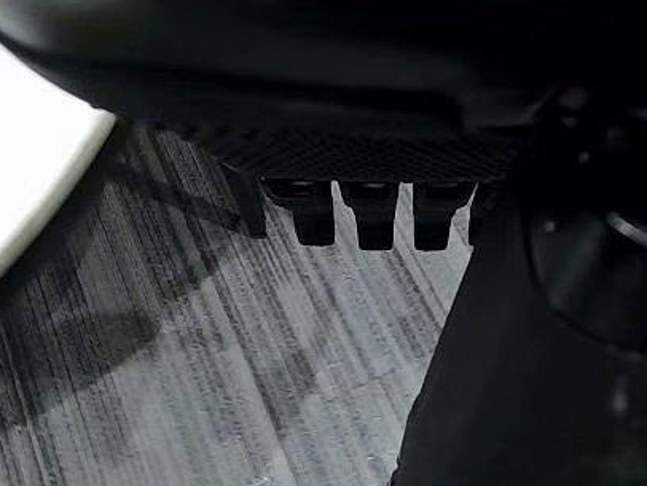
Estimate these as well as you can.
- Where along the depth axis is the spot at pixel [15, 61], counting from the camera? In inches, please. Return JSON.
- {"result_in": 12.7}
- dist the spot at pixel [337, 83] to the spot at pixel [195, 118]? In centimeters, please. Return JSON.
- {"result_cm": 2.2}
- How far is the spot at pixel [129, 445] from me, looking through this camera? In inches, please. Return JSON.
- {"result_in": 24.8}
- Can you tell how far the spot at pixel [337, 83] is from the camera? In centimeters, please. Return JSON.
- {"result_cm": 5.7}
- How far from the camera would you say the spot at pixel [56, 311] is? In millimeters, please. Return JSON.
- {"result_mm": 721}
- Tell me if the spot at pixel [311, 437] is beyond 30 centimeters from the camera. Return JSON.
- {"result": true}
